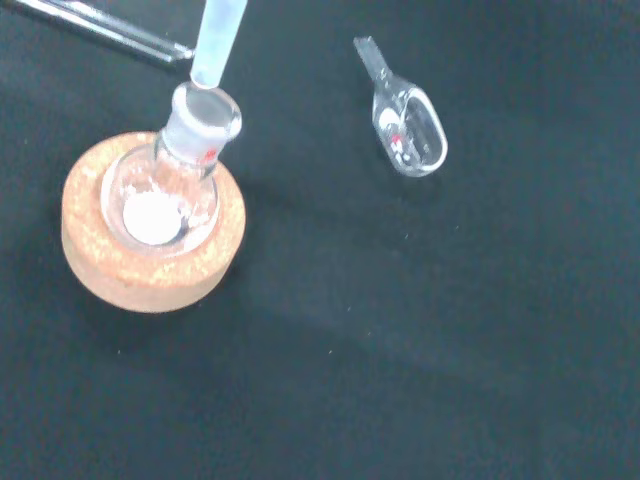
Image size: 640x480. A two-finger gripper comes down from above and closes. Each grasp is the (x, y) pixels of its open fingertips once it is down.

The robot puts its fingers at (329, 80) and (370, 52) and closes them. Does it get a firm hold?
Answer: No

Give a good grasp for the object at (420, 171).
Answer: [[362, 128], [439, 115]]

